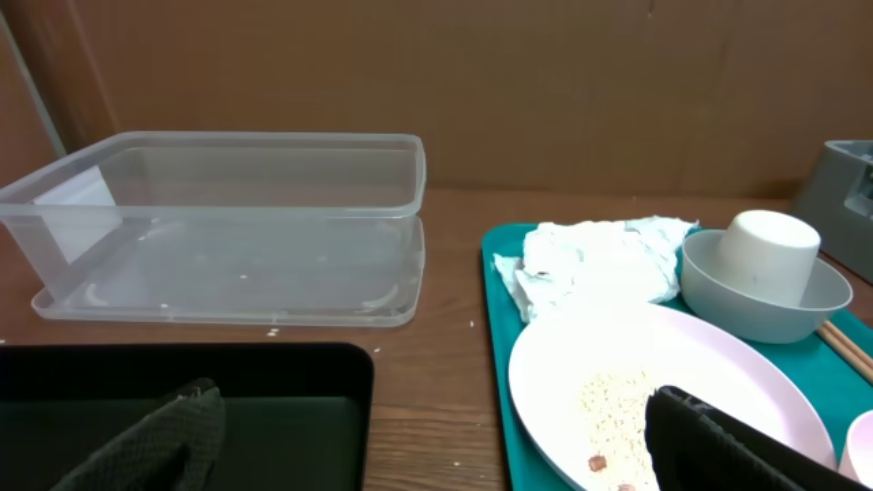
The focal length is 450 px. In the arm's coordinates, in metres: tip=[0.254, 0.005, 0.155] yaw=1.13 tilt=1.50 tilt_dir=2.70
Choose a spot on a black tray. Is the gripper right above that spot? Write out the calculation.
Black tray: at (79, 390)
Where the gripper would land: below the image
Gap right in the image ≈ -0.226 m
Gap up in the image ≈ 0.133 m
Image right, in the arm's axes = (cos(yaw), sin(yaw)) = (cos(1.13), sin(1.13)) = (0.427, 0.904)
Image up, in the arm's axes = (-sin(yaw), cos(yaw)) = (-0.904, 0.427)
Move = gap right × image right + gap up × image up = -0.226 × (0.427, 0.904) + 0.133 × (-0.904, 0.427) = (-0.217, -0.148) m
New position = tip + move = (0.254, 0.005) + (-0.217, -0.148) = (0.037, -0.143) m
Length of the move = √((-0.217)² + (-0.148)²) = 0.263 m
Lined up (within 0.02 m)? 0.263 ≥ 0.02, so no
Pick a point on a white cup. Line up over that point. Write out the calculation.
White cup: at (768, 244)
Where the gripper would land: below the image
Gap right in the image ≈ 0.249 m
Gap up in the image ≈ 0.220 m
Image right, in the arm's axes = (cos(yaw), sin(yaw)) = (cos(1.13), sin(1.13)) = (0.427, 0.904)
Image up, in the arm's axes = (-sin(yaw), cos(yaw)) = (-0.904, 0.427)
Move = gap right × image right + gap up × image up = 0.249 × (0.427, 0.904) + 0.220 × (-0.904, 0.427) = (-0.093, 0.319) m
New position = tip + move = (0.254, 0.005) + (-0.093, 0.319) = (0.161, 0.324) m
Length of the move = √((-0.093)² + 0.319²) = 0.332 m
Lined up already (within 0.02 m)? 0.332 ≥ 0.02, so no
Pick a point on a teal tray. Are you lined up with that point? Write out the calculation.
Teal tray: at (828, 381)
Where the gripper would land: below the image
Gap right in the image ≈ 0.291 m
Gap up in the image ≈ 0.164 m
Image right, in the arm's axes = (cos(yaw), sin(yaw)) = (cos(1.13), sin(1.13)) = (0.427, 0.904)
Image up, in the arm's axes = (-sin(yaw), cos(yaw)) = (-0.904, 0.427)
Move = gap right × image right + gap up × image up = 0.291 × (0.427, 0.904) + 0.164 × (-0.904, 0.427) = (-0.024, 0.333) m
New position = tip + move = (0.254, 0.005) + (-0.024, 0.333) = (0.230, 0.338) m
Length of the move = √((-0.024)² + 0.333²) = 0.334 m
Lined up (within 0.02 m)? 0.334 ≥ 0.02, so no
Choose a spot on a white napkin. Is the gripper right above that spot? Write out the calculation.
White napkin: at (595, 261)
Where the gripper would land: below the image
Gap right in the image ≈ 0.142 m
Gap up in the image ≈ 0.265 m
Image right, in the arm's axes = (cos(yaw), sin(yaw)) = (cos(1.13), sin(1.13)) = (0.427, 0.904)
Image up, in the arm's axes = (-sin(yaw), cos(yaw)) = (-0.904, 0.427)
Move = gap right × image right + gap up × image up = 0.142 × (0.427, 0.904) + 0.265 × (-0.904, 0.427) = (-0.179, 0.242) m
New position = tip + move = (0.254, 0.005) + (-0.179, 0.242) = (0.075, 0.247) m
Length of the move = √((-0.179)² + 0.242²) = 0.301 m
Lined up (within 0.02 m)? 0.301 ≥ 0.02, so no
